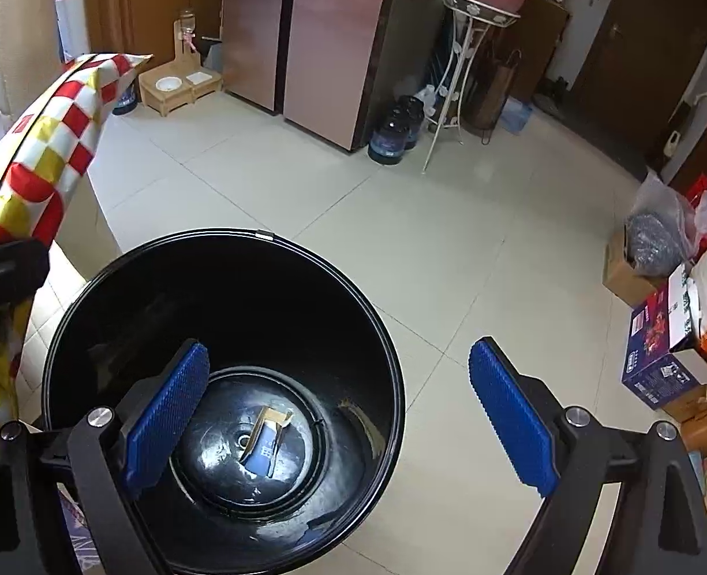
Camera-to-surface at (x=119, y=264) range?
0.7 feet.
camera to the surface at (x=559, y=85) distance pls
8.4 feet.
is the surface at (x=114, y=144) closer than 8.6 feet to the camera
Yes.
